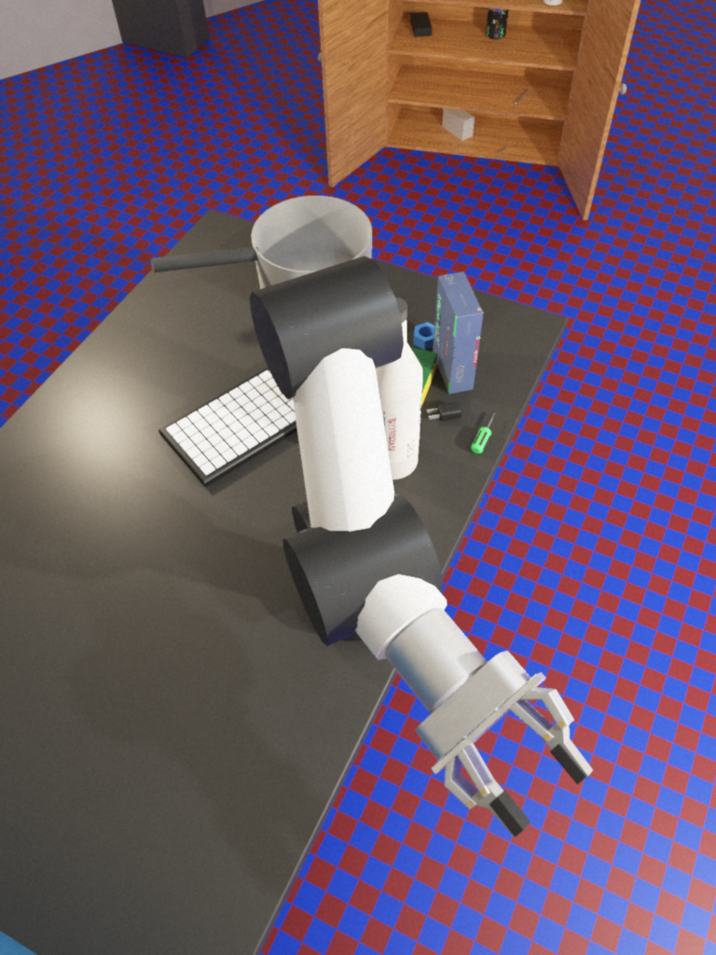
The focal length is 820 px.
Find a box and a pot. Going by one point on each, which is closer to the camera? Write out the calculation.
Box: pixel (457, 331), depth ≈ 118.6 cm
Pot: pixel (292, 241), depth ≈ 147.4 cm
Comparison: 118.6 < 147.4
Answer: box
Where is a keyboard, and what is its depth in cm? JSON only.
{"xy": [232, 428], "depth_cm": 124.1}
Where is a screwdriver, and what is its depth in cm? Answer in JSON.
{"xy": [482, 437], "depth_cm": 121.8}
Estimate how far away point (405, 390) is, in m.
1.049
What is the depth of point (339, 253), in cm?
149.6
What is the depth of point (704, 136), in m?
2.737
